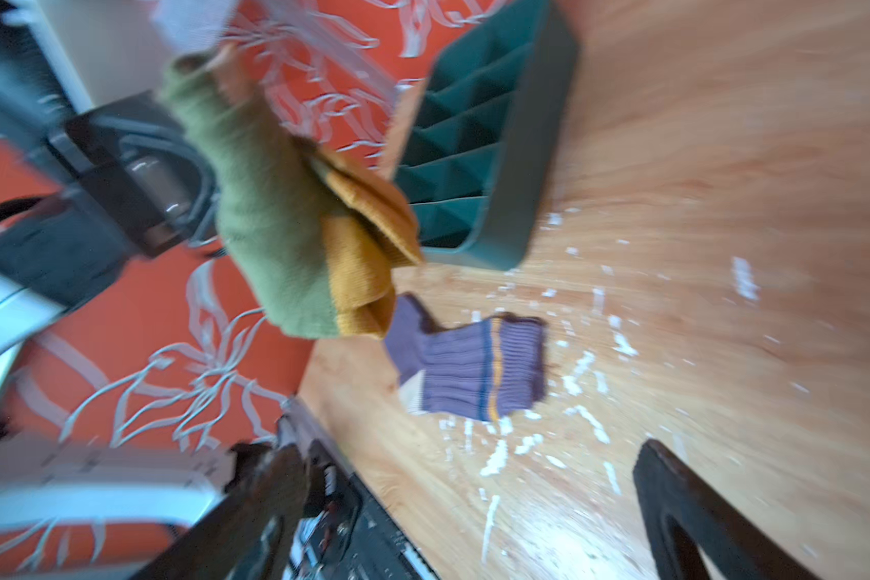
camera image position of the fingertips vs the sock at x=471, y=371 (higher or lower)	lower
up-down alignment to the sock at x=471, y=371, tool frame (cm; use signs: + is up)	-18
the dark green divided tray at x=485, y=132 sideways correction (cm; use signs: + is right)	2
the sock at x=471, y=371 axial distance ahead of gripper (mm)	220
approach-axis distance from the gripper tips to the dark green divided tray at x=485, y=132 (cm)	42
